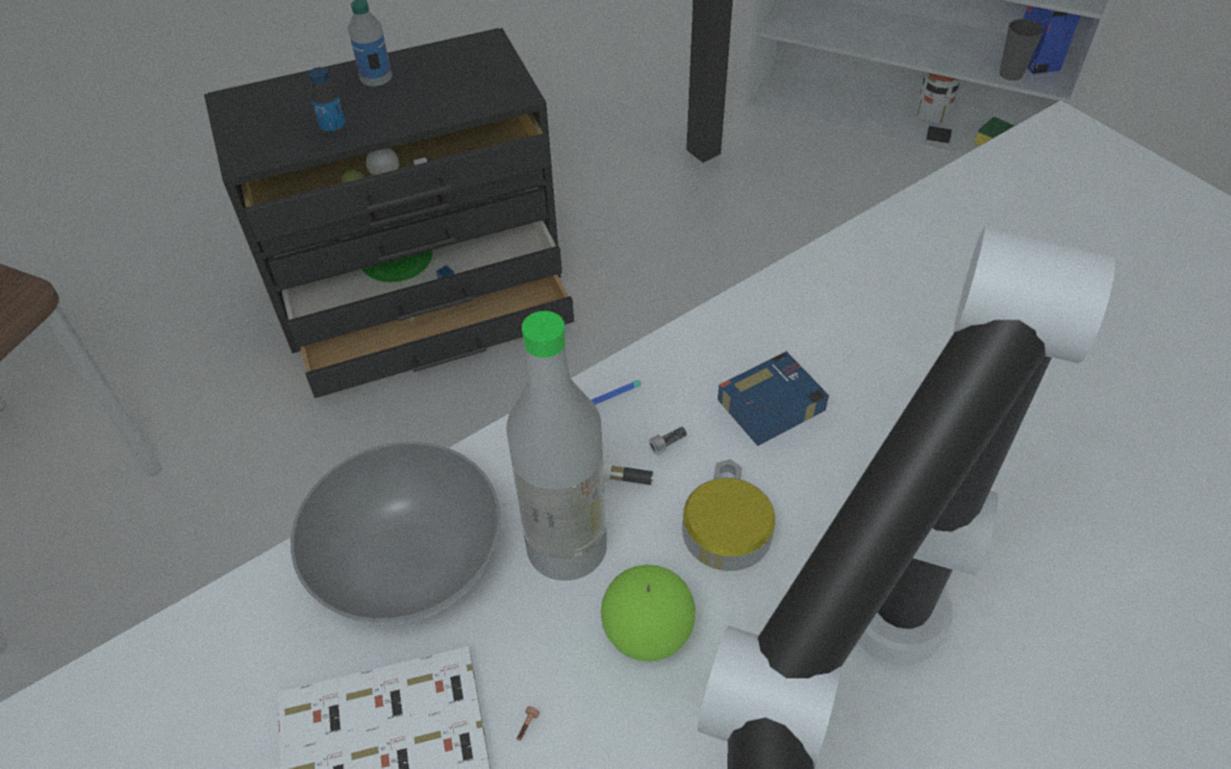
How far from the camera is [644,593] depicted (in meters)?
0.831

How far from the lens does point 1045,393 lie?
1053 millimetres

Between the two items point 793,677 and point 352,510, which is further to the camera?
point 352,510

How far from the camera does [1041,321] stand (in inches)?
22.15

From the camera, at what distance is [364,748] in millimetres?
811

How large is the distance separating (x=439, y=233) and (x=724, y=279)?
0.613 m

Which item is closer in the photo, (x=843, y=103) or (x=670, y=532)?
(x=670, y=532)

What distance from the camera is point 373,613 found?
884 millimetres

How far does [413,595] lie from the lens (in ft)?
2.992

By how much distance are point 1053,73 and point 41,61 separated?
2.577 metres

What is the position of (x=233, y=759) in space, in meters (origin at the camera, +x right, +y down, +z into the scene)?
(-0.313, 0.307, 0.825)

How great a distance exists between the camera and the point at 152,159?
2.445 meters

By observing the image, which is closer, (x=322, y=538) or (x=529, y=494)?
(x=529, y=494)

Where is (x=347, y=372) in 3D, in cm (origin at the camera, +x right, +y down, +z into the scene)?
(-50.9, -2.3, 191.7)

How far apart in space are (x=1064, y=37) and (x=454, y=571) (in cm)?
192.1

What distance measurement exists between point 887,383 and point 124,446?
4.816 ft

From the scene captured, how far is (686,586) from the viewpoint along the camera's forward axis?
85.4cm

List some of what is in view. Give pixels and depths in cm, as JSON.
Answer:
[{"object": "can", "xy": [728, 524], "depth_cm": 91.8}, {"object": "bolt", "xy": [666, 439], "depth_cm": 100.7}]
